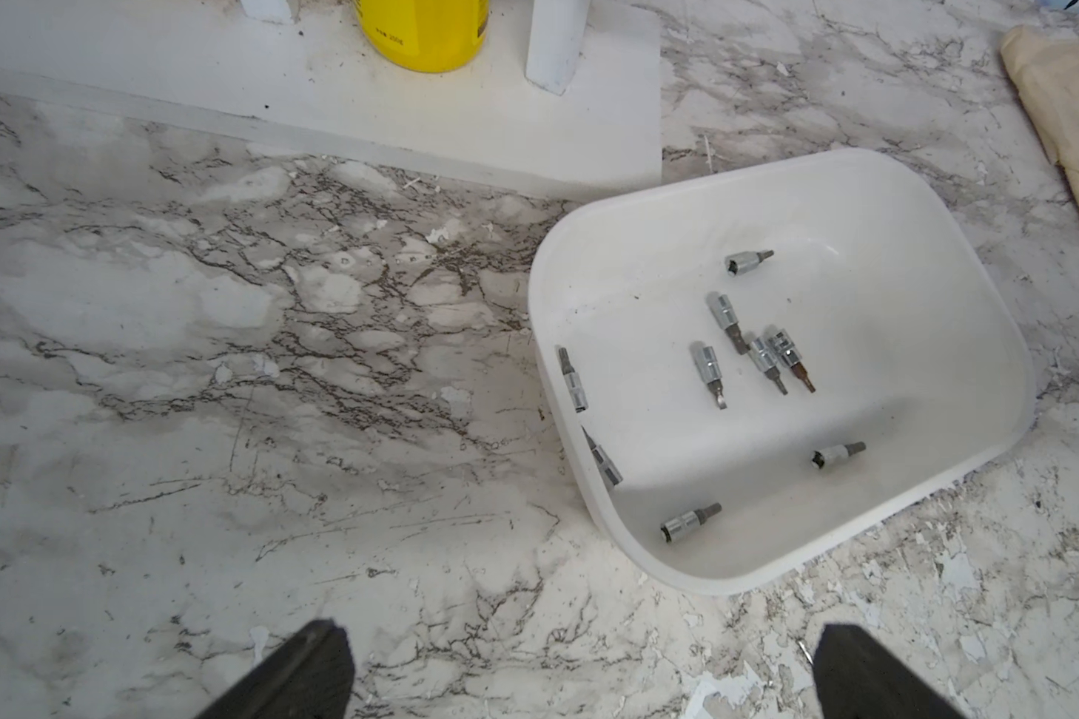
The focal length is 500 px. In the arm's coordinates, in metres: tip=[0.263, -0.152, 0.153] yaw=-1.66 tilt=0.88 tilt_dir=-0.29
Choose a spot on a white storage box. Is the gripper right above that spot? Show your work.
White storage box: pixel (938, 234)
Spot straight below the gripper: (505, 609)
Offset right in the image ≈ 0.229 m
Offset up in the image ≈ 0.180 m
Image right, in the arm's axes = (cos(yaw), sin(yaw)) = (cos(-1.66), sin(-1.66)) = (-0.089, -0.996)
Image up, in the arm's axes = (-sin(yaw), cos(yaw)) = (0.996, -0.089)
Move = offset right · image right + offset up · image up = 0.229 · (-0.089, -0.996) + 0.180 · (0.996, -0.089) = (0.159, -0.244) m
Goal = tip + move = (0.263, -0.152) + (0.159, -0.244) = (0.422, -0.396) m
Distance to move = √(0.159² + (-0.244)²) = 0.291 m
Lined up (within 0.02 m)? 0.291 ≥ 0.02, so no
